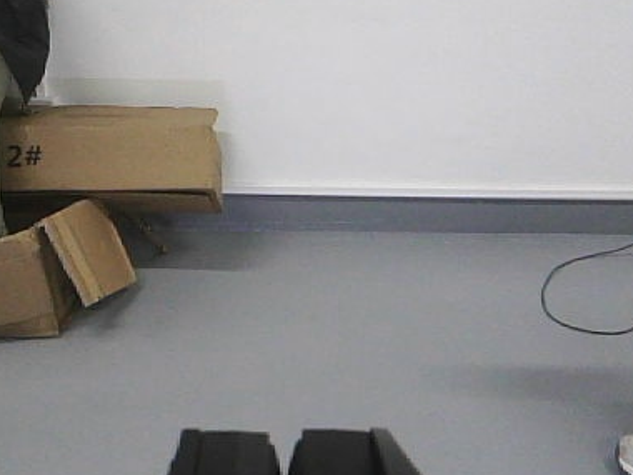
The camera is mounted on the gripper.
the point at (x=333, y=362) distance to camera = 173 cm
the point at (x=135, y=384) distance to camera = 165 cm
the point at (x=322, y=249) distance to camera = 220 cm
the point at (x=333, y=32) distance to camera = 203 cm
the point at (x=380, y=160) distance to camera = 220 cm
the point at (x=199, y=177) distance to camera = 189 cm
